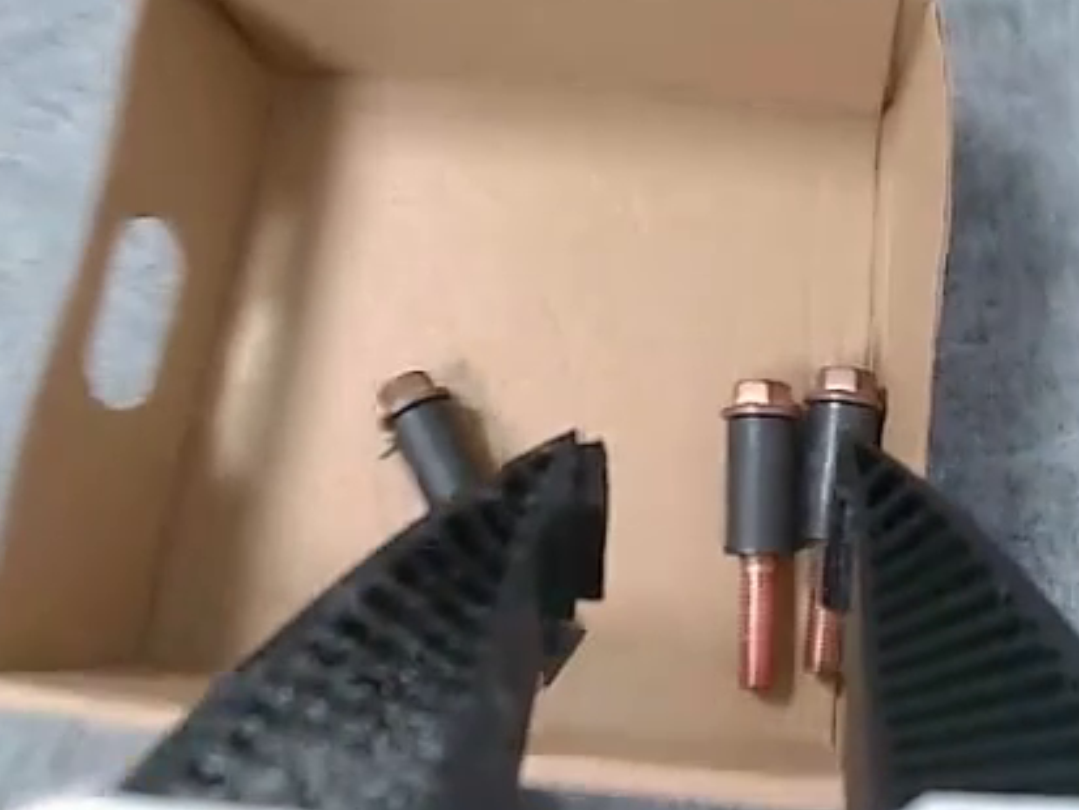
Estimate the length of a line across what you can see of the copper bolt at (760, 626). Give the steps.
True size ≈ 3.1 cm
Opposite edges: (760, 555), (760, 691)
Size in pixels = 691 - 555 = 136 px
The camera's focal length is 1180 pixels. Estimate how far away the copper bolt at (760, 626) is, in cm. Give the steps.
Distance from the camera = focal length · true size / size in pixels = 1180 · 3.1 / 136 = 26.9 cm
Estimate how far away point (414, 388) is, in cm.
30.0
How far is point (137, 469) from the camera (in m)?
0.293
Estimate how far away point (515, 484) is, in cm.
12.4
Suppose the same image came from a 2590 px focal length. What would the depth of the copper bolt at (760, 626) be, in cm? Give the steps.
Distance from the camera = focal length · true size / size in pixels = 2590 · 3.1 / 136 = 59.0 cm
